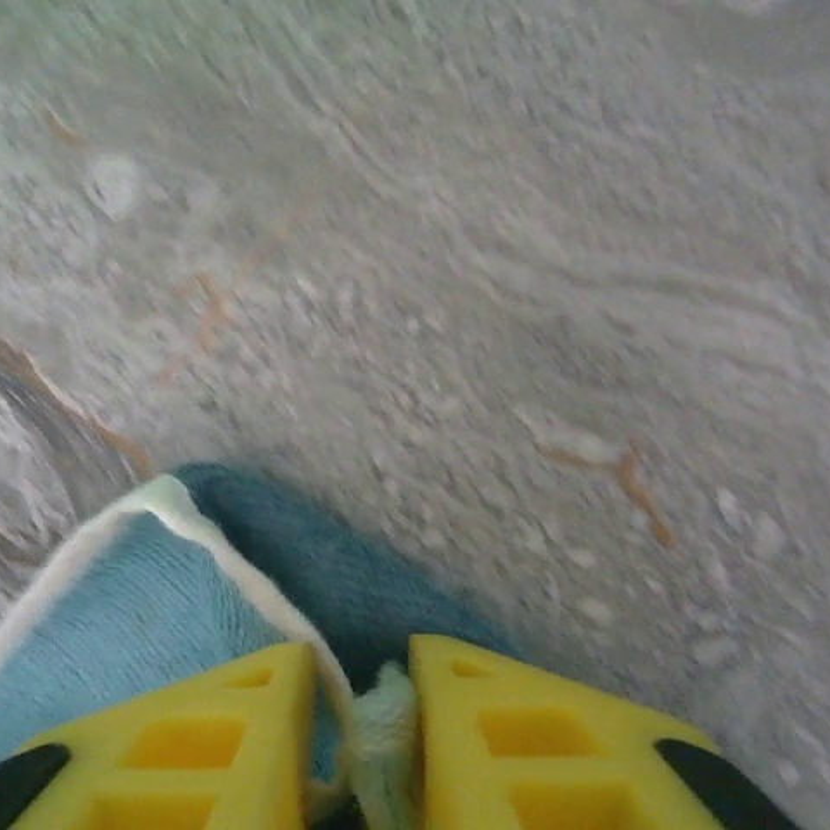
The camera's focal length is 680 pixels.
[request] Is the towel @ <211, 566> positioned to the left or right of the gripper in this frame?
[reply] Left.
